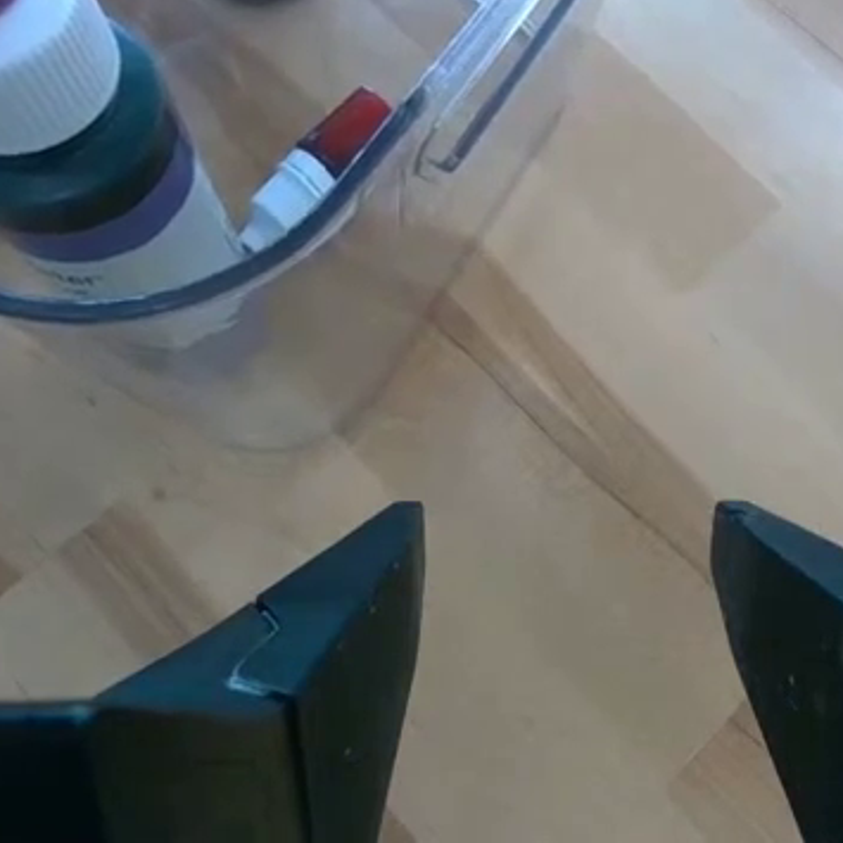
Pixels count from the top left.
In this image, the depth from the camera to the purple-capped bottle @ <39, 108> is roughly 89 mm.
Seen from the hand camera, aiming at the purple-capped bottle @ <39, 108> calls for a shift up.
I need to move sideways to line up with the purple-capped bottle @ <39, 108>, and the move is 66 mm left.
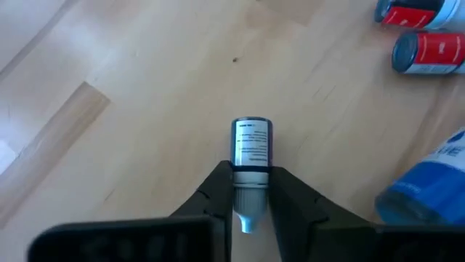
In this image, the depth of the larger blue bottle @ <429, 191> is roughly 79 mm.
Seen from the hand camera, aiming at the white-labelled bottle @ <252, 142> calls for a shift up.
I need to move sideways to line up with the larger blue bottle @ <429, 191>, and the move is 56 mm right.
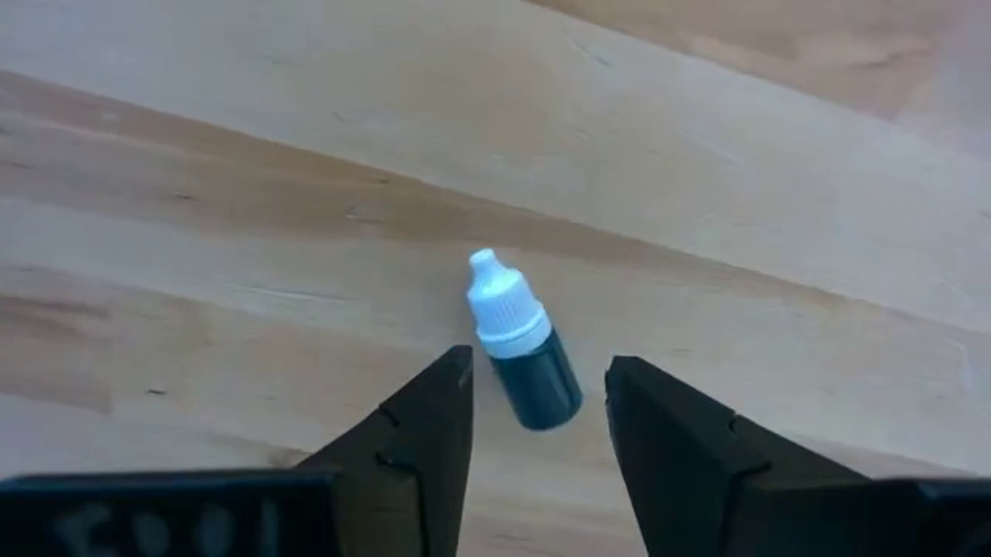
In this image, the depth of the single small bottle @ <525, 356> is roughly 138 mm.
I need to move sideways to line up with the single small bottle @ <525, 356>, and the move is 3 mm left.
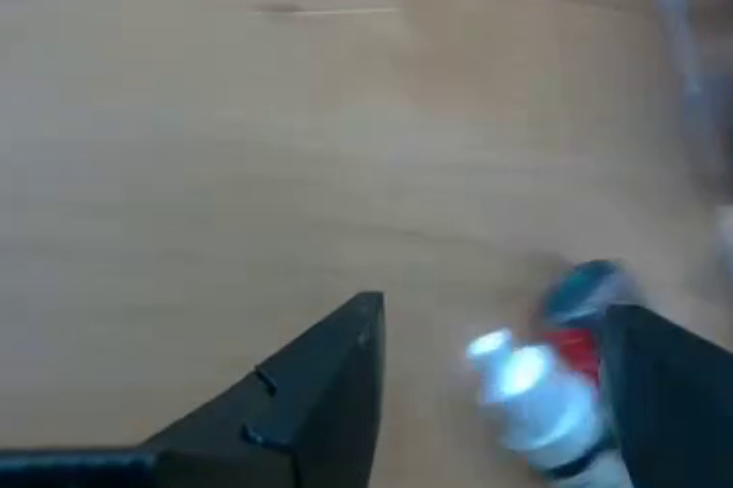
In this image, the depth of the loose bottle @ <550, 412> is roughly 124 mm.
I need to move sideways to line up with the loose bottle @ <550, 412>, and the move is 12 mm right.
